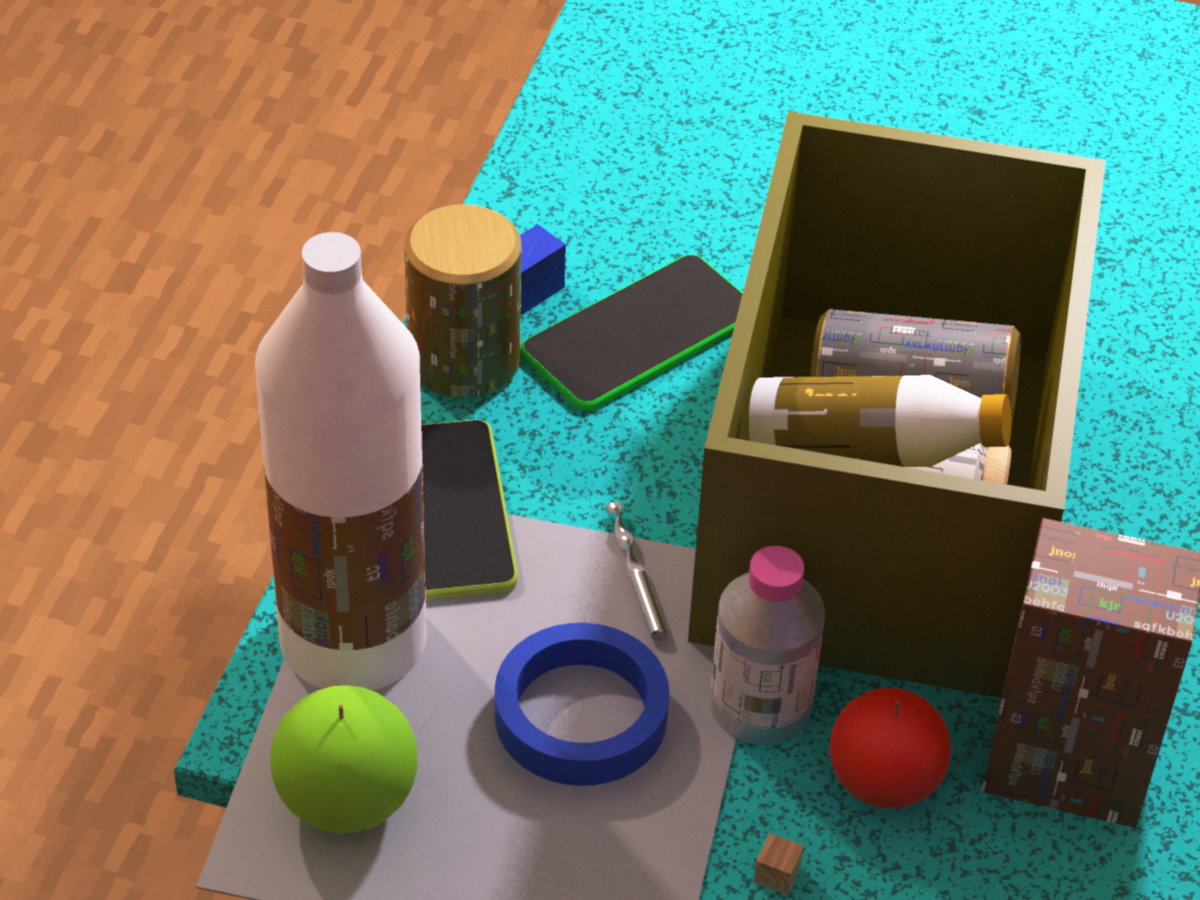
Work out how far the can at <464, 299> is from the camera's viewpoint. (in feet) Roughly is fine. Just the number. -> 6
Of point <22, 609> and the cube at <778, 864>, is the latter farther from the camera? -> no
What's the camera depth reading for the bottle at <767, 649> (feet)? Roughly is fine. Just the number. -> 5
need distance the can at <464, 299> to point <840, 647>
(in feet) Roughly is fine. Just the number. -> 1
depth of point <523, 602>
(in feet) Roughly is fine. Just the number. -> 5
What distance separates point <448, 766> from the camera (feet)? Roughly is fine. Just the number. -> 5
depth from camera for point <823, 325>
(in feet) Roughly is fine. Just the number. -> 5
